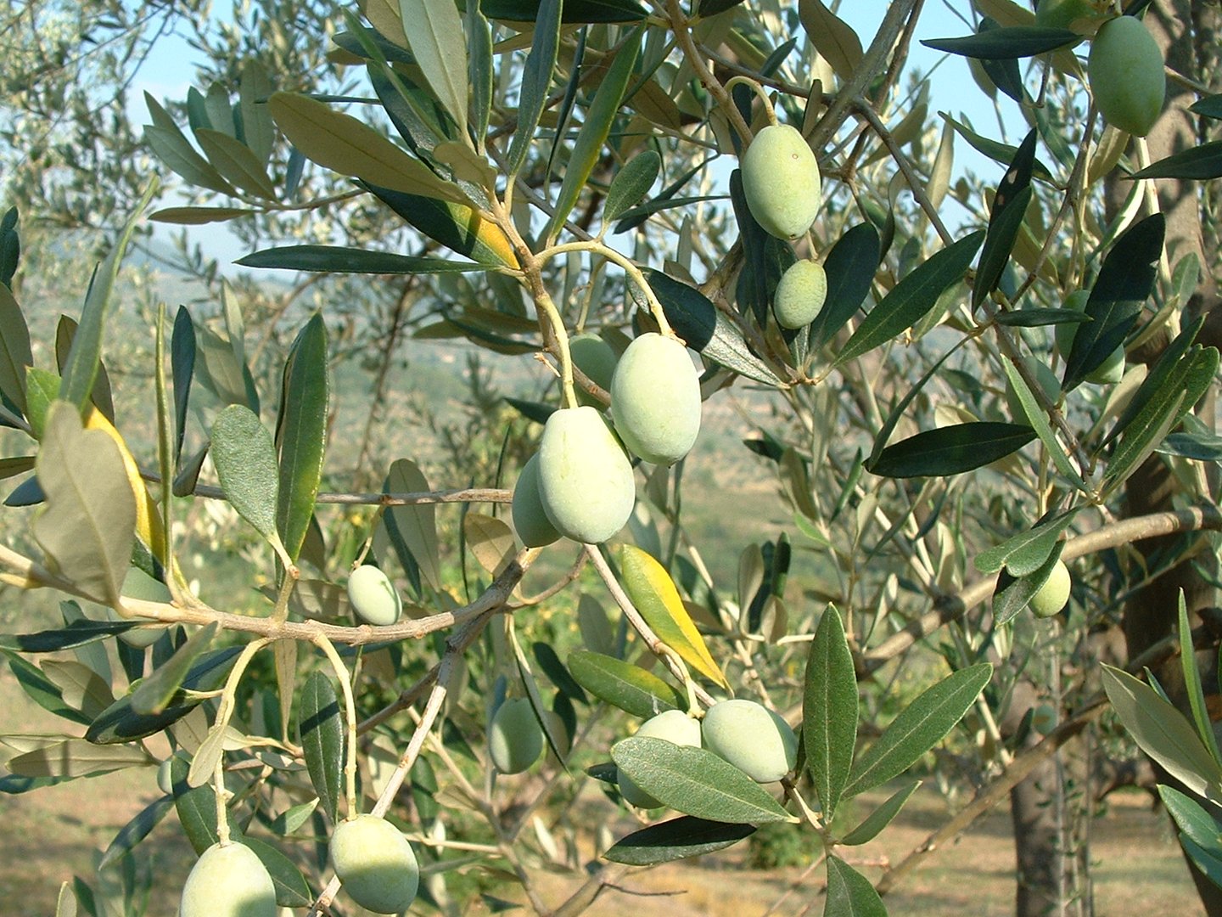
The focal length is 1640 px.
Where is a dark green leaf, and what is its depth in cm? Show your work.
Position in the image: (300, 432)
Edge pixels: (291, 556), (316, 312)
Span in the image = √((316 - 291)² + (556 - 312)²) = 245 px
Actual span ≈ 5.2 cm
Depth = focal length · actual span / span in the image = 1640 · 5.2 / 245 = 34.8 cm
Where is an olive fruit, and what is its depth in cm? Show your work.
Position in the image: (585, 475)
Edge pixels: (569, 407), (597, 542)
Span in the image = √((597 - 569)² + (542 - 407)²) = 138 px
Actual span ≈ 2.6 cm
Depth = focal length · actual span / span in the image = 1640 · 2.6 / 138 = 30.9 cm
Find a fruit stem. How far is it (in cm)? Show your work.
Position in the image: (351, 724)
Edge pixels: (324, 636), (355, 814)
Span in the image = √((355 - 324)² + (814 - 636)²) = 181 px
Actual span ≈ 3.6 cm
Depth = focal length · actual span / span in the image = 1640 · 3.6 / 181 = 32.6 cm
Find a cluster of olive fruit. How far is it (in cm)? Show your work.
Position in the image: (602, 449)
Edge pixels: (527, 544), (686, 349)
Span in the image = √((686 - 527)² + (544 - 349)²) = 252 px
Actual span ≈ 4.8 cm
Depth = focal length · actual span / span in the image = 1640 · 4.8 / 252 = 31.2 cm
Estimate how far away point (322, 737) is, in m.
0.373
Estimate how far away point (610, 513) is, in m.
0.312
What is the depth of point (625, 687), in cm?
37.3
